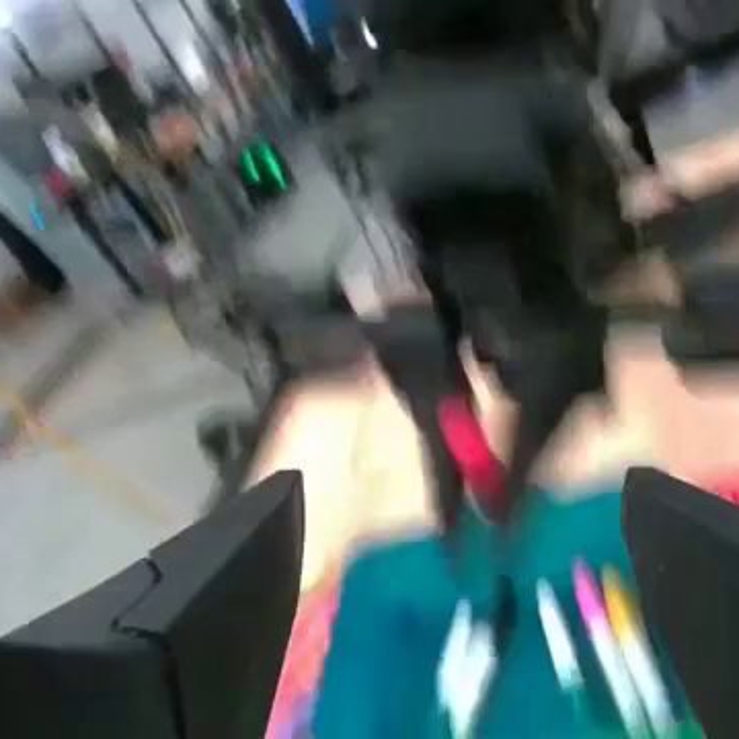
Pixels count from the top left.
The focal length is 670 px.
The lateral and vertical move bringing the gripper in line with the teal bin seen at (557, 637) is 7.4 cm right and 19.1 cm down.
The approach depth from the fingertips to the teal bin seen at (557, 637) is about 18.2 cm.
